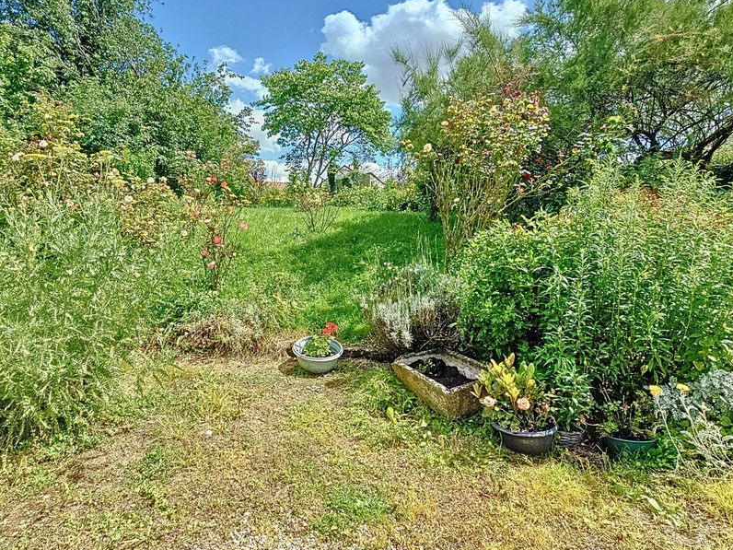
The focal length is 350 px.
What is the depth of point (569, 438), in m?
2.080
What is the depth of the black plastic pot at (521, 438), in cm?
203.3
